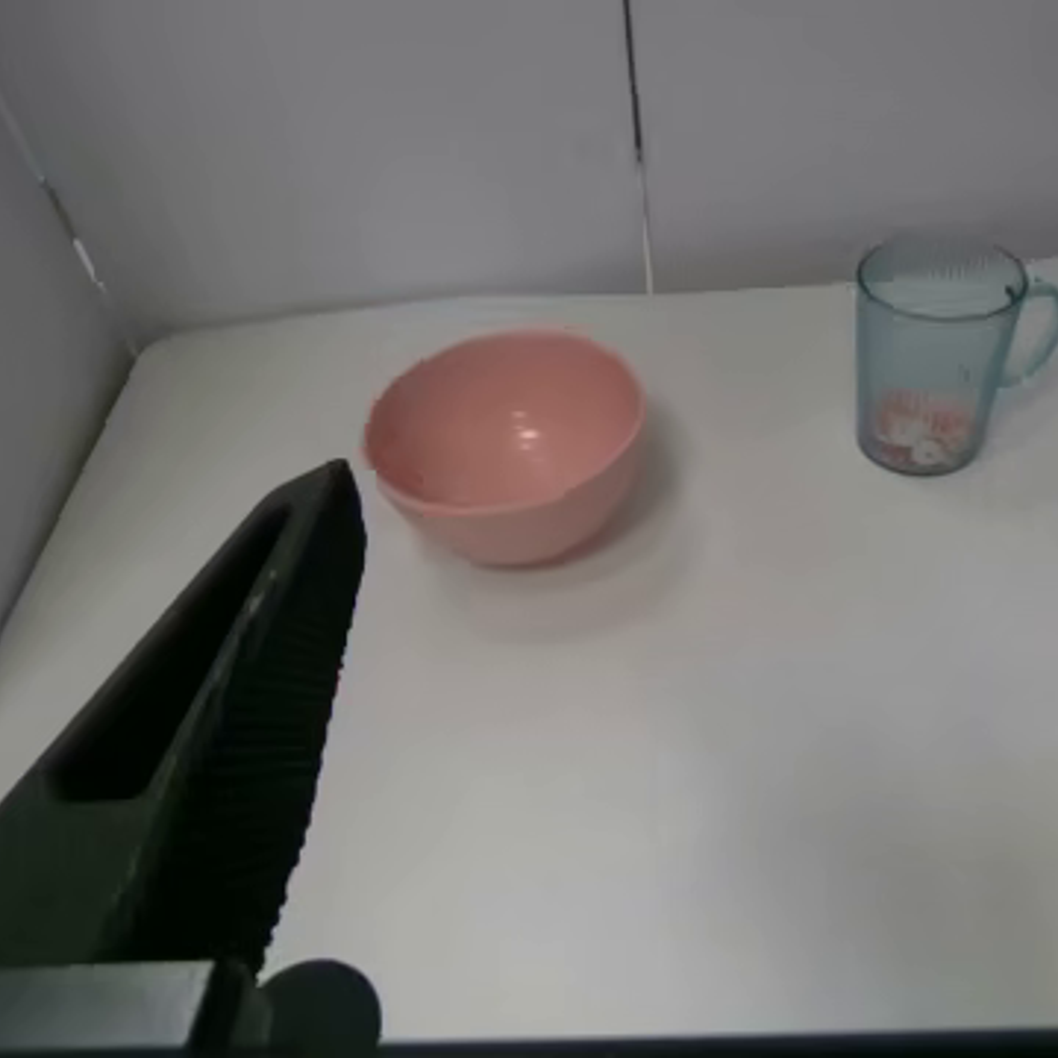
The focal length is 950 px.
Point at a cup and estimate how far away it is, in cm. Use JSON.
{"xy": [938, 351], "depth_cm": 46.9}
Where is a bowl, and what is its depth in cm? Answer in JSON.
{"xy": [509, 442], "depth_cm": 56.2}
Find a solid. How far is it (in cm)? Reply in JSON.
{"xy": [924, 433], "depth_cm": 51.0}
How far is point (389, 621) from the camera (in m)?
0.495
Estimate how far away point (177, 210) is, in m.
0.668
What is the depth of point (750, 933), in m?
0.363
